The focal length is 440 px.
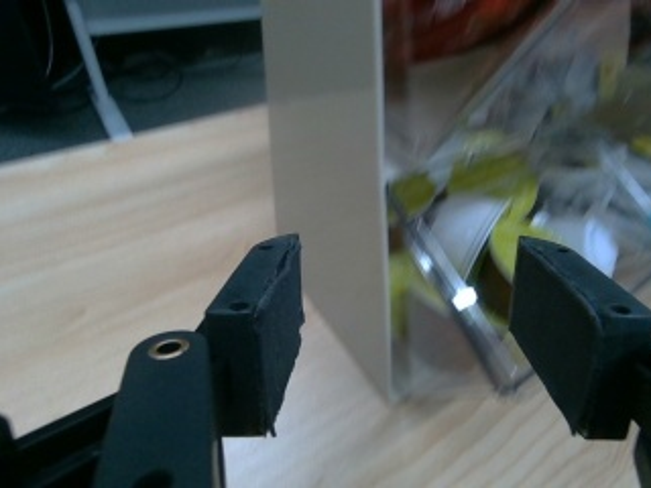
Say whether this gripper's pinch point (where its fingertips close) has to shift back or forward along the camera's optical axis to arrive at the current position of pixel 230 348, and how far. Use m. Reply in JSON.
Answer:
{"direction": "back", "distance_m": 0.040}

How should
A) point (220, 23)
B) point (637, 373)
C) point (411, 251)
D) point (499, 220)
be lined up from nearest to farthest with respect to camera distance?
point (637, 373), point (411, 251), point (499, 220), point (220, 23)

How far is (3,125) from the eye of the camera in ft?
5.18

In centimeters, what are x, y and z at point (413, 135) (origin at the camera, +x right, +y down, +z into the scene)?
(3.2, -3.9, 15.8)

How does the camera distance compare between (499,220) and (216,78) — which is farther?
(216,78)

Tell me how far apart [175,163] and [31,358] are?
0.18 meters

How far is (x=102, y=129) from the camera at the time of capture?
1.59m

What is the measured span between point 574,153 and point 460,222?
116 mm

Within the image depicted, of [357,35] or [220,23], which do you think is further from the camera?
[220,23]

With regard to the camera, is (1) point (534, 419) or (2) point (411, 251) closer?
(2) point (411, 251)

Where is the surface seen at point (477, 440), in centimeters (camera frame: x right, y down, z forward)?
(7.8, 10.1, 21.9)

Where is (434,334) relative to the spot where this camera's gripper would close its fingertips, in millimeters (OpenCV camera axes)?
(30, 34, 85)

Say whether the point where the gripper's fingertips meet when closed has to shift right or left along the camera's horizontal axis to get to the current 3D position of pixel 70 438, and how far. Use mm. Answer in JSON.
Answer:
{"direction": "left", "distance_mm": 54}

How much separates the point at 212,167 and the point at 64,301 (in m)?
0.15

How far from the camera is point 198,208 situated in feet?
1.11

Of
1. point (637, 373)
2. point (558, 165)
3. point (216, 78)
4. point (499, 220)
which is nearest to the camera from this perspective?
point (637, 373)

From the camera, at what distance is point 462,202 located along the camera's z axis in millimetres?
210

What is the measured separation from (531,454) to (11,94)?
1683mm

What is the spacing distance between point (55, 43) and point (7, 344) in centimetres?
175.7

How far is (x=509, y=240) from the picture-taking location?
0.19 meters

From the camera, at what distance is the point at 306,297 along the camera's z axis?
11.08 inches

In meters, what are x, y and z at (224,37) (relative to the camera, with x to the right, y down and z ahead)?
(-0.460, -0.954, 2.081)

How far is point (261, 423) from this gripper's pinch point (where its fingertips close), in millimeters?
52

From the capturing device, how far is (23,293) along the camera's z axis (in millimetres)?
279

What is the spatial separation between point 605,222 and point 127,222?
1.003ft

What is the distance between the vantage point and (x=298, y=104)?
0.20 m

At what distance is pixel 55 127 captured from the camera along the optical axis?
5.199ft
